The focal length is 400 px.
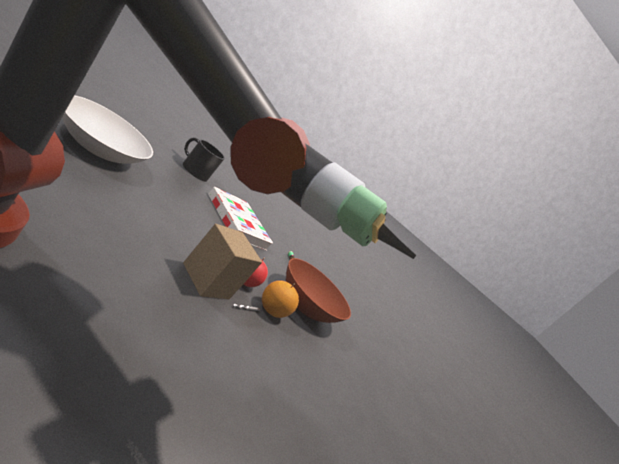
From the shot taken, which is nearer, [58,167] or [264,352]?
[58,167]

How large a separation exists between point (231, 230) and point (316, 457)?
38.7cm

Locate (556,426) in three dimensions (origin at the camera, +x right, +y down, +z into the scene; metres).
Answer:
(1.161, 0.914, 1.899)

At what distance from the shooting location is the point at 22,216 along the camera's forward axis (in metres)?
0.49

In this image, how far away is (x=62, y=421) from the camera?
374mm

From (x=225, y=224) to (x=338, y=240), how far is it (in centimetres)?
78.5

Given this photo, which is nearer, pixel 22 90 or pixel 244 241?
pixel 22 90

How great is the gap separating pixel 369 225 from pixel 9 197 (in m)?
0.40

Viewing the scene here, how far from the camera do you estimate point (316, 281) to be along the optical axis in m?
1.02

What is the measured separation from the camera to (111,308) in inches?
20.56

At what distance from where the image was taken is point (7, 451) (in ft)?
1.07

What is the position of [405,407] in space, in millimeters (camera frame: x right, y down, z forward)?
(214, 395, 907)

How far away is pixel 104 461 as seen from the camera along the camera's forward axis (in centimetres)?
37.3

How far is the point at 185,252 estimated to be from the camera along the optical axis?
2.492ft

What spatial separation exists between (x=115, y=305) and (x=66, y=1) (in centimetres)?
34.9

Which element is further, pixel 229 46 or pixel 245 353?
pixel 245 353

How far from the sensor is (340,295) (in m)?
1.01
